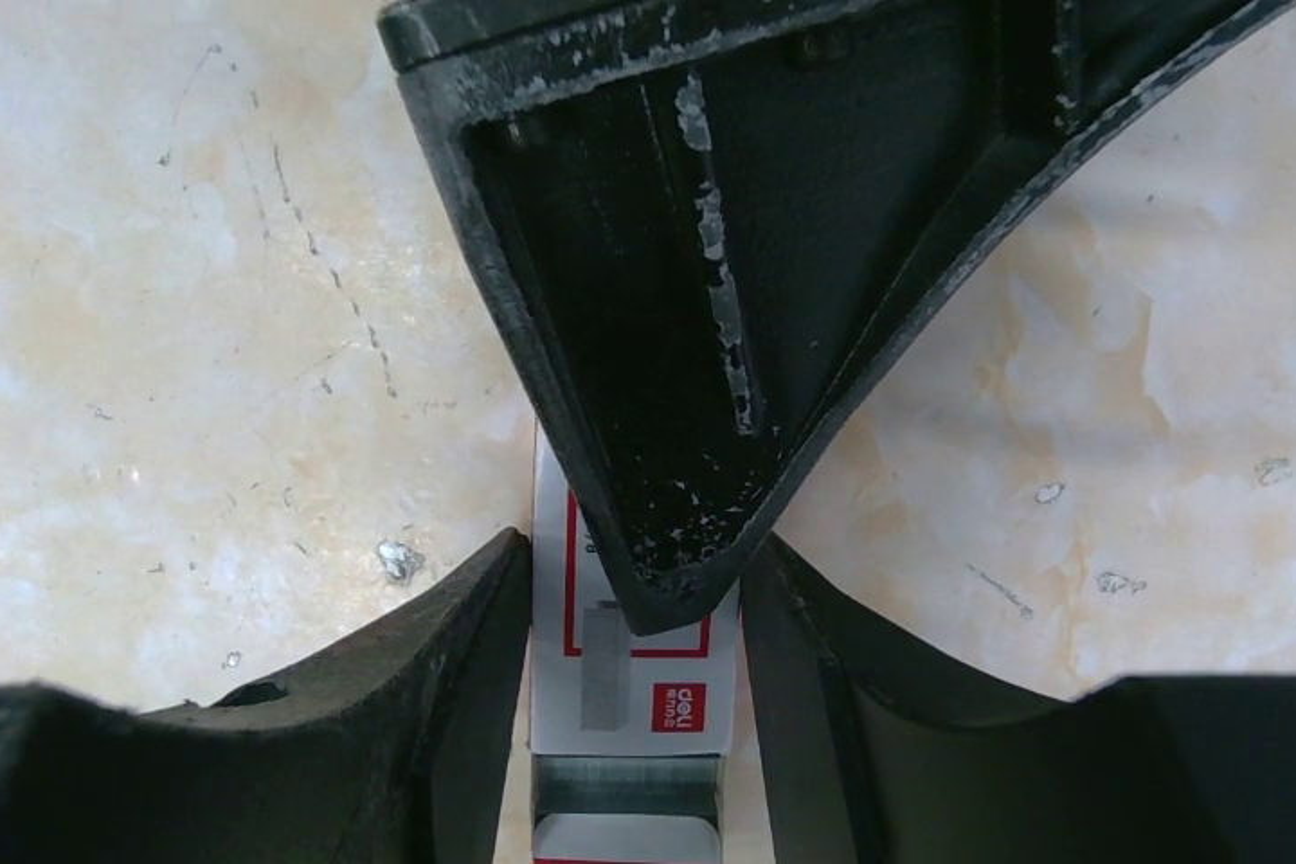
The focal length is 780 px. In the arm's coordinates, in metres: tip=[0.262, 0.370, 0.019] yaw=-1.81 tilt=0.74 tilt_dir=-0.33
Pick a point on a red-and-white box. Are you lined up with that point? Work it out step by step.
Red-and-white box: at (629, 693)
Going straight down, the gripper lands at: (638, 544)
Gap right in the image ≈ -0.001 m
Gap up in the image ≈ -0.028 m
Image right, in the arm's axes = (cos(yaw), sin(yaw)) = (cos(-1.81), sin(-1.81)) = (-0.237, -0.972)
Image up, in the arm's axes = (-sin(yaw), cos(yaw)) = (0.972, -0.237)
Move = gap right · image right + gap up · image up = -0.001 · (-0.237, -0.972) + (-0.028) · (0.972, -0.237) = (-0.027, 0.008) m
Goal = tip + move = (0.262, 0.370) + (-0.027, 0.008) = (0.235, 0.378) m
Length of the move = √((-0.027)² + 0.008²) = 0.028 m
Lined up (within 0.02 m)? 0.028 ≥ 0.02, so no
